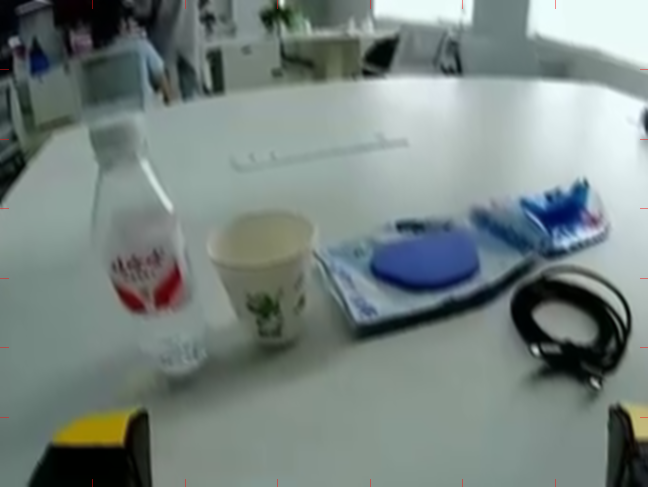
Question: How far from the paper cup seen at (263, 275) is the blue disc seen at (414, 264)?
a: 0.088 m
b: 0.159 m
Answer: b

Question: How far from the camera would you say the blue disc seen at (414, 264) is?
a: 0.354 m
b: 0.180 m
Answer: a

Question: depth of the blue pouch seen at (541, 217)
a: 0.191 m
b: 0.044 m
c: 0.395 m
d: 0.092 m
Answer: c

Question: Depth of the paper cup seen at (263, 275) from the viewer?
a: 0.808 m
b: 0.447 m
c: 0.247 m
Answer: c

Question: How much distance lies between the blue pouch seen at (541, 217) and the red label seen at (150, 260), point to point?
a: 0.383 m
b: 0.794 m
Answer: a

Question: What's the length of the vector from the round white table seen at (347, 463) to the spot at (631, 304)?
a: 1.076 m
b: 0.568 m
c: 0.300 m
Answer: c

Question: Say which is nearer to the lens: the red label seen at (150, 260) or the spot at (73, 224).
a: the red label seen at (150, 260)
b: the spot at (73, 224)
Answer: a

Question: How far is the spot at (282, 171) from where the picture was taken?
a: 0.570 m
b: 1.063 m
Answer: a

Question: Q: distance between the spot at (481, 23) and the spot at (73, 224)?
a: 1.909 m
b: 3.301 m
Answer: b

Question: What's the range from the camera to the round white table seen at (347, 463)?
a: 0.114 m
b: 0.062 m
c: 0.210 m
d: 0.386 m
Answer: c

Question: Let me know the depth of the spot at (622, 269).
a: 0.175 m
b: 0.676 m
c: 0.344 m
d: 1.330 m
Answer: c

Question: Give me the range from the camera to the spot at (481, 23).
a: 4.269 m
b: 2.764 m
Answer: b

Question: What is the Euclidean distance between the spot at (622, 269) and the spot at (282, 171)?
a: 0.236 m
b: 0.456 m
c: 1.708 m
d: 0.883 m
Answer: b

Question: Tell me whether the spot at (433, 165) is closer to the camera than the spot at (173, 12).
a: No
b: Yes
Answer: b

